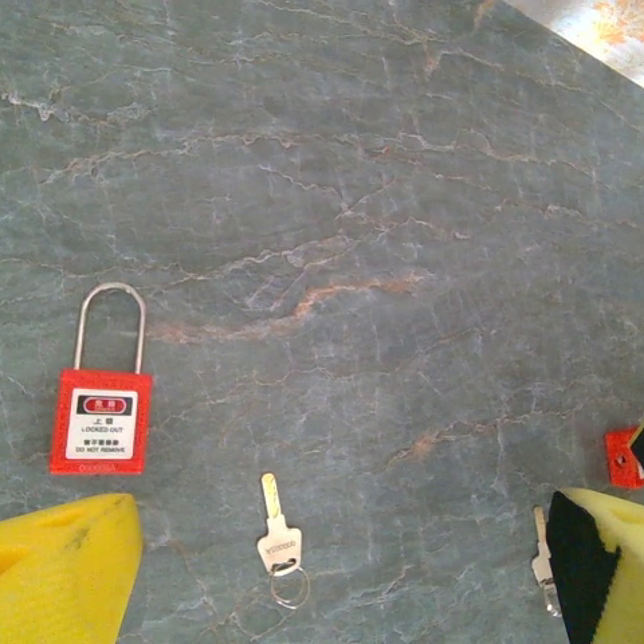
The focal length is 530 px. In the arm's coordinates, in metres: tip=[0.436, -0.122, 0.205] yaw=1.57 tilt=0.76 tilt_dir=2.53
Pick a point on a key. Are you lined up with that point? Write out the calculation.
Key: pixel (281, 544)
Spot straight below the gripper: (163, 447)
Gap right in the picture ≈ 0.062 m
Gap up in the picture ≈ -0.053 m
Picture right, in the arm's axes = (cos(yaw), sin(yaw)) = (cos(1.57), sin(1.57)) = (0.001, 1.000)
Picture up, in the arm's axes = (-sin(yaw), cos(yaw)) = (-1.000, 0.001)
Move = gap right × picture right + gap up × picture up = 0.062 × (0.001, 1.000) + (-0.053) × (-1.000, 0.001) = (0.053, 0.062) m
Goal = tip + move = (0.436, -0.122) + (0.053, 0.062) = (0.489, -0.060) m
Distance to move = √(0.053² + 0.062²) = 0.082 m
Lined up (within 0.02 m)? 0.082 ≥ 0.02, so no
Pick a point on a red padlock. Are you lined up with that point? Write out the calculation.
Red padlock: pixel (102, 405)
Spot straight below the gripper: (163, 447)
Gap right in the picture ≈ -0.029 m
Gap up in the picture ≈ 0.021 m
Picture right, in the arm's axes = (cos(yaw), sin(yaw)) = (cos(1.57), sin(1.57)) = (0.001, 1.000)
Picture up, in the arm's axes = (-sin(yaw), cos(yaw)) = (-1.000, 0.001)
Move = gap right × picture right + gap up × picture up = -0.029 × (0.001, 1.000) + 0.021 × (-1.000, 0.001) = (-0.021, -0.029) m
Goal = tip + move = (0.436, -0.122) + (-0.021, -0.029) = (0.415, -0.151) m
Distance to move = √((-0.021)² + (-0.029)²) = 0.036 m
Lined up (within 0.02 m)? 0.036 ≥ 0.02, so no
